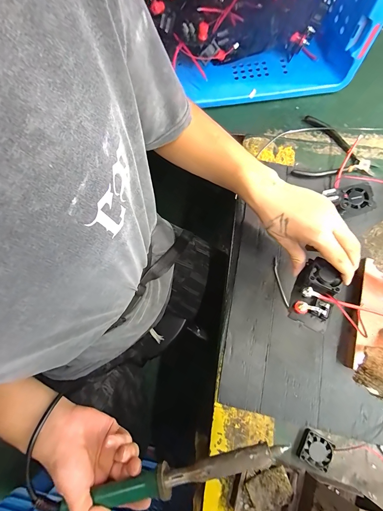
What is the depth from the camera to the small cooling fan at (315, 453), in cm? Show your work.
Edges: (299, 443), (332, 456)
Physical size across the view ≈ 5.1 cm
Size in pixels = sqrt((332 - 299)^2 + (456 - 443)^2) = 35 px
Focal length ≈ 260 px
Distance = focal length * physical size / size in pixels = 260 * 5.1 / 35 = 37.9 cm
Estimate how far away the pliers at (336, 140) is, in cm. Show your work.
Edges: (293, 170), (369, 170)
Physical size across the view ≈ 13.8 cm
Size in pixels = 369 - 293 = 76 px
Distance = focal length * physical size / size in pixels = 260 * 13.8 / 76 = 47.2 cm
